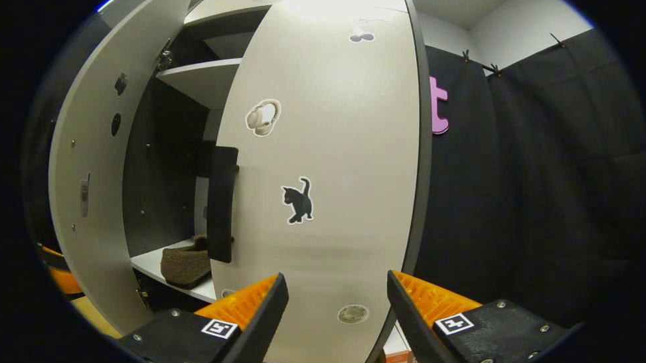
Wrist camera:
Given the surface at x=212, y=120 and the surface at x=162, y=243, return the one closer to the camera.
The surface at x=162, y=243

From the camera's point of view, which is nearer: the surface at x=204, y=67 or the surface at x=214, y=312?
The surface at x=214, y=312

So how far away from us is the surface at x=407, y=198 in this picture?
0.24m

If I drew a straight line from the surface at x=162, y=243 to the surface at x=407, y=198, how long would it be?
0.62m

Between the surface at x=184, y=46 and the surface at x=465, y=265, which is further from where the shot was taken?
The surface at x=465, y=265

